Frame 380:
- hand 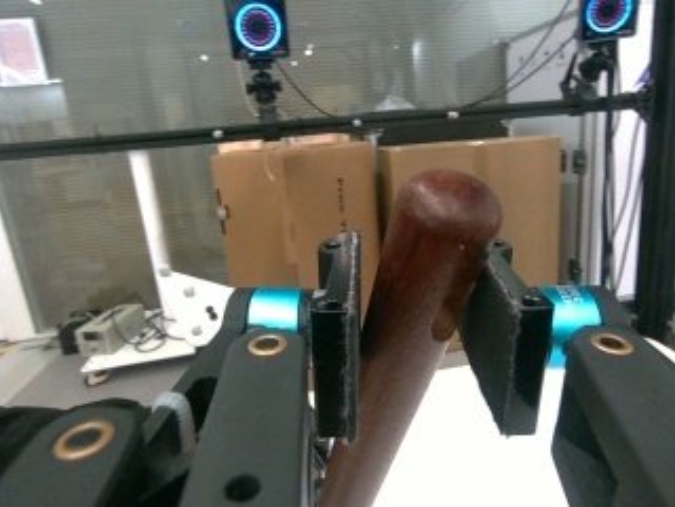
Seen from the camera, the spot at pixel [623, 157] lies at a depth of 1.37 metres.
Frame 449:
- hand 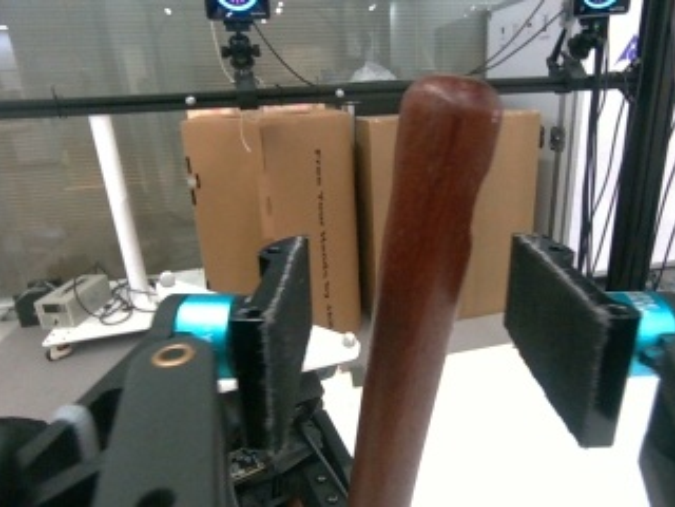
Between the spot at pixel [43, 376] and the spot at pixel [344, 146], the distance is 1.46 metres.
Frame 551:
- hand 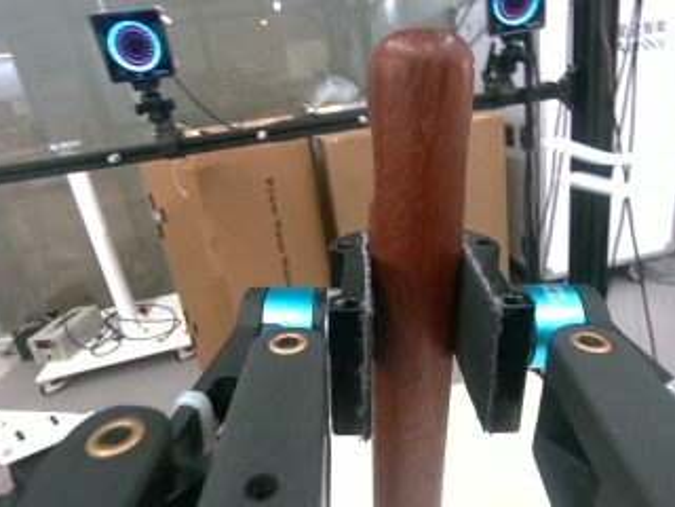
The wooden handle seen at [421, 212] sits 0.09 metres from the camera.
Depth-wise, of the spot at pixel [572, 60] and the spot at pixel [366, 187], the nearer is the spot at pixel [572, 60].
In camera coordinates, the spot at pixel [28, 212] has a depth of 2.43 metres.
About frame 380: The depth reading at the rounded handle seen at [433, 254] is 0.09 metres.
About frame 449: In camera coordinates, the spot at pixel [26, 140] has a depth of 2.29 metres.
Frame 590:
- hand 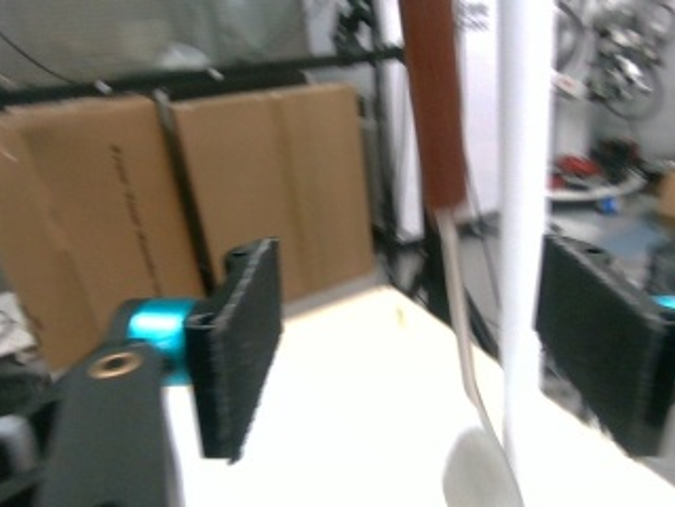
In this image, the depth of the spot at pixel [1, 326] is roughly 2.07 metres.
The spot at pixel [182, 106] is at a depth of 1.70 metres.
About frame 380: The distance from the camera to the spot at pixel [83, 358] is 2.30 metres.
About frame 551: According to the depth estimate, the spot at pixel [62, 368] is 2.07 metres from the camera.
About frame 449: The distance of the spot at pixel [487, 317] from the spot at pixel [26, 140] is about 2.37 metres.
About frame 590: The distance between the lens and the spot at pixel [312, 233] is 2.07 metres.
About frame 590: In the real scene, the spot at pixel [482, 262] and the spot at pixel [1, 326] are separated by 2.22 metres, point to point.
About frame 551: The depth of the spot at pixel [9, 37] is 2.19 metres.
